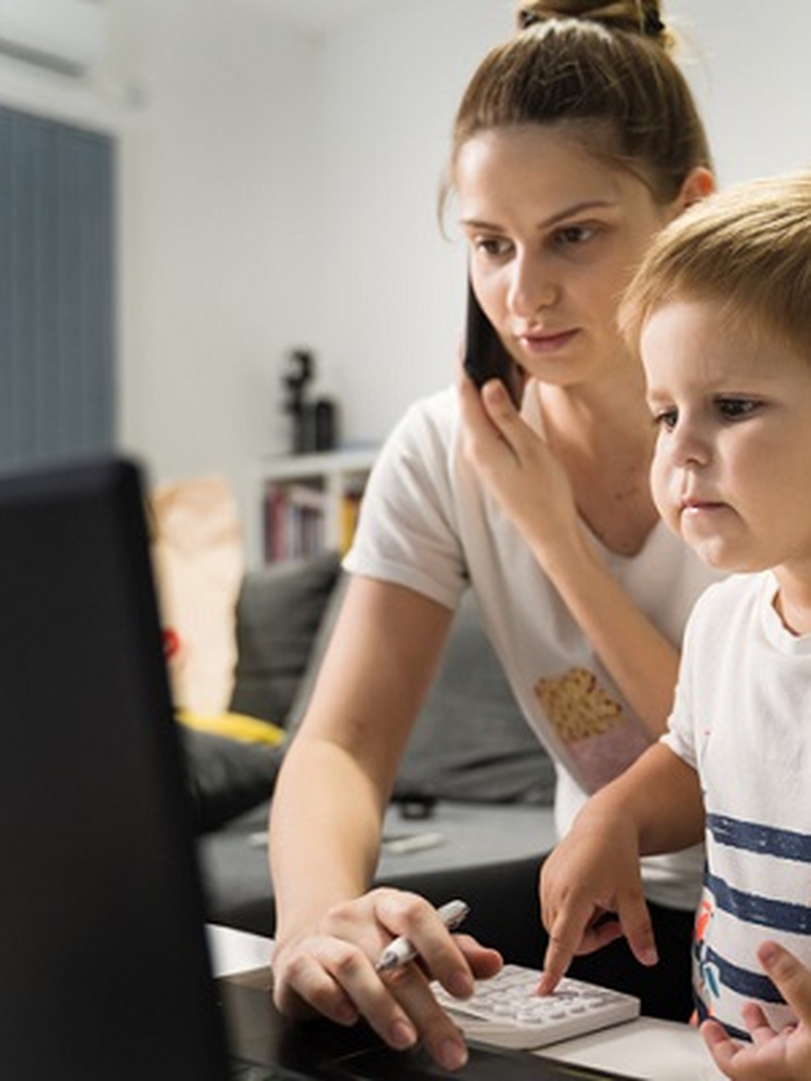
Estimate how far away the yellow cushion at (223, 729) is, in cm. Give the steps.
Edge pixels: (176, 714), (284, 737)
True span ~ 19.5 cm
Apparent span = sqrt((284 - 176)**2 + (737 - 714)**2) = 110 px
Focal length ~ 1460 px
Distance = focal length * true span / apparent span = 1460 * 19.5 / 110 = 258.8 cm
